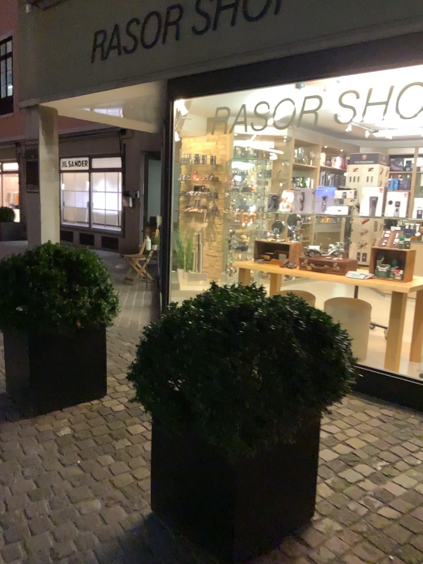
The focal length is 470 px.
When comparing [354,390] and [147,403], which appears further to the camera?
[354,390]

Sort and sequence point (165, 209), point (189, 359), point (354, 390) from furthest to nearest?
point (165, 209)
point (354, 390)
point (189, 359)

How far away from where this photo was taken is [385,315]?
12.6 ft

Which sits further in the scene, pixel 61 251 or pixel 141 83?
pixel 141 83

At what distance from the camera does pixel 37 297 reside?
2.73 m

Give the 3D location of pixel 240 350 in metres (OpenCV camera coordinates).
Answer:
(0.10, 0.24, 1.52)

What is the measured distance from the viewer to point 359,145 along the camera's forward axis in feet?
15.1

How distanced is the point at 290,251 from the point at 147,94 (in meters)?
2.09

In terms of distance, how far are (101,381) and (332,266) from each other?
2.25 metres

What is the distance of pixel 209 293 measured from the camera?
1807 millimetres

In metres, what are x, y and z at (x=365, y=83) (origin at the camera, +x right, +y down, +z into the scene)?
(1.06, -1.31, 3.18)

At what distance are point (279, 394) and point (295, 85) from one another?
2696 mm

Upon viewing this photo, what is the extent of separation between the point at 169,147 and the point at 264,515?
3467 millimetres

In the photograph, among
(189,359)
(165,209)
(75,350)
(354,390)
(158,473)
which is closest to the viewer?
(189,359)

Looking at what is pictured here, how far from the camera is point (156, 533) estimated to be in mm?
1853

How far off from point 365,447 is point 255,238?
2.60m

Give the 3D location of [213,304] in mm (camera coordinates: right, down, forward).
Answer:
(11, 106, 1749)

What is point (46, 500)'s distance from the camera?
2.05m

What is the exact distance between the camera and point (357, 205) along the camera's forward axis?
441 centimetres

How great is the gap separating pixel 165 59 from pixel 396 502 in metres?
3.88

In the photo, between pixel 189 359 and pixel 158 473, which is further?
pixel 158 473

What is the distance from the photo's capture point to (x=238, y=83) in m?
3.77

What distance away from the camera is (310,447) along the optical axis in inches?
73.3
